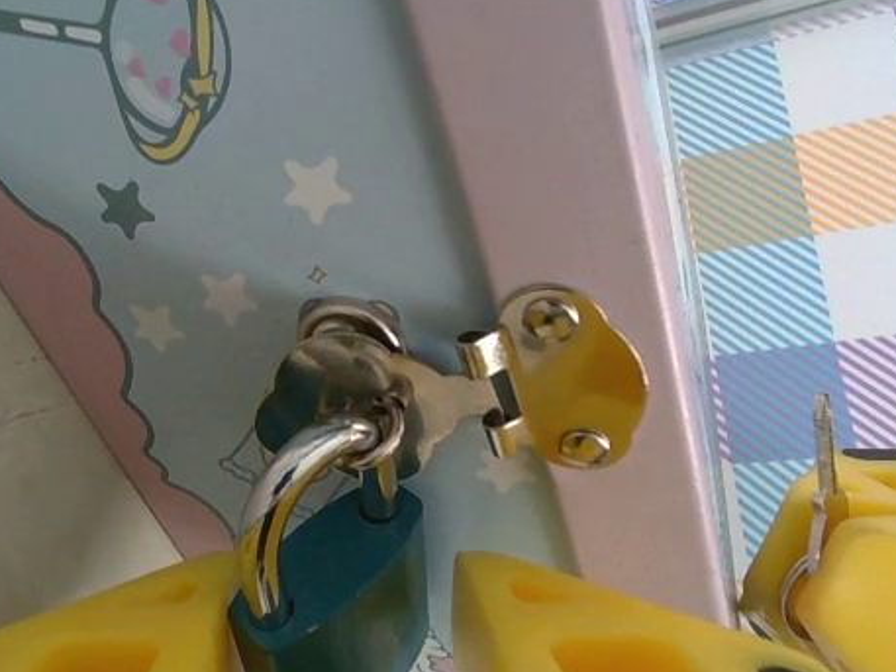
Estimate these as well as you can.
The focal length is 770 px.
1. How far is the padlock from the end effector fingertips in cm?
1.7
